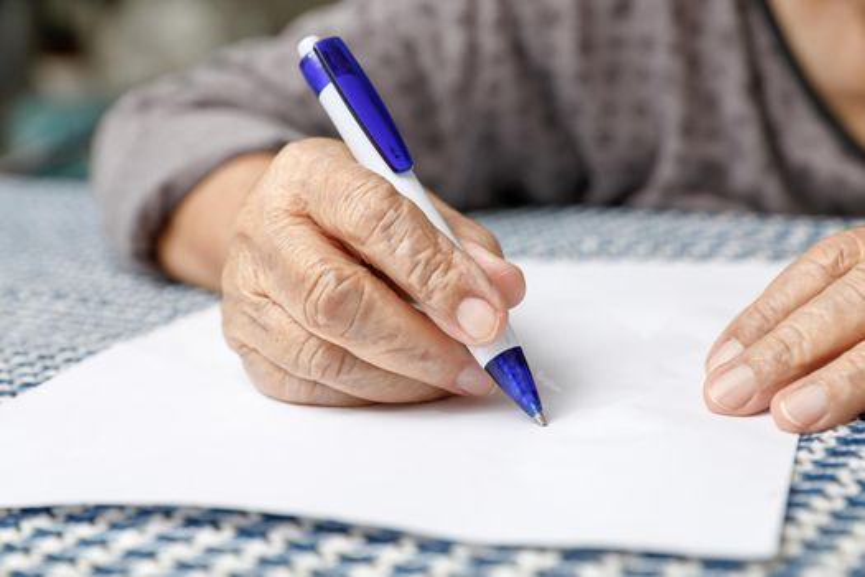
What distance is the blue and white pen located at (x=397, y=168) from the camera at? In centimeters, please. Its depth is about 48.6 centimeters.
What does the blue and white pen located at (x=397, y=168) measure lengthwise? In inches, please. Looks like 5.2 inches.
